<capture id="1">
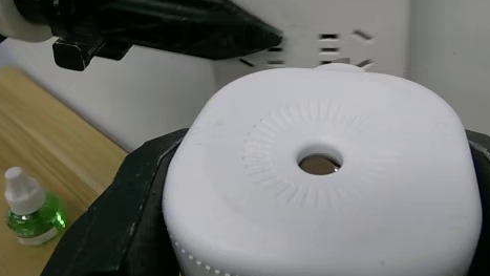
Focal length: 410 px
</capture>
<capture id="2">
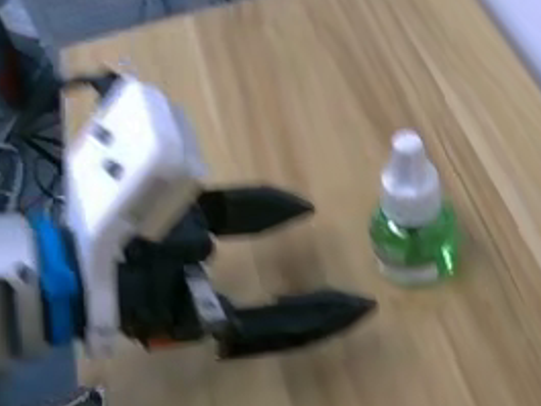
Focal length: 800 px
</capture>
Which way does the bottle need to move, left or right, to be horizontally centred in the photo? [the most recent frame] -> left
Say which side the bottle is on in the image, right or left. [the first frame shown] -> left
